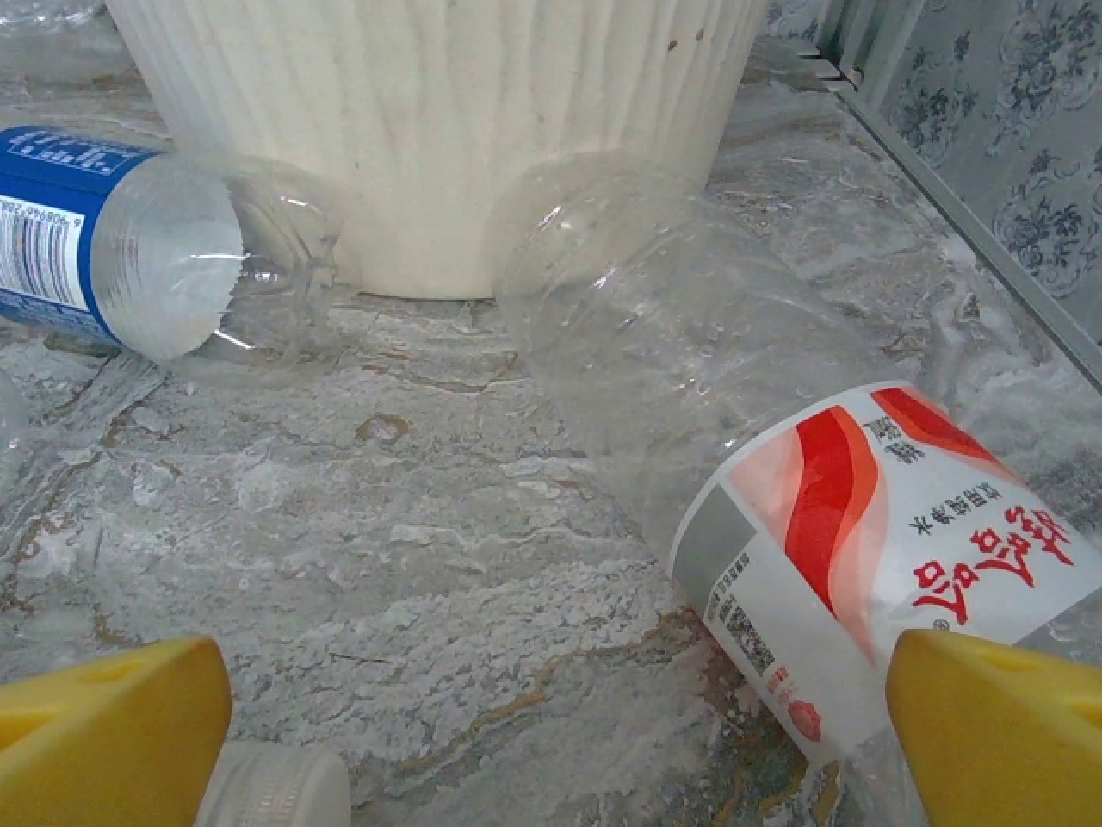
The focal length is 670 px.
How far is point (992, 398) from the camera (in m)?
0.216
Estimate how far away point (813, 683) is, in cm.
11.1
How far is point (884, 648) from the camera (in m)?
0.102
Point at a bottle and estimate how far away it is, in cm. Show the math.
Pixel: (193, 262)
Edges: (145, 356), (175, 154)
Span in pixels = √((175 − 145)² + (356 − 154)²) = 204 px
Real span ≈ 5.4 cm
Depth = focal length × real span / span in pixels = 670 × 5.4 / 204 = 17.7 cm
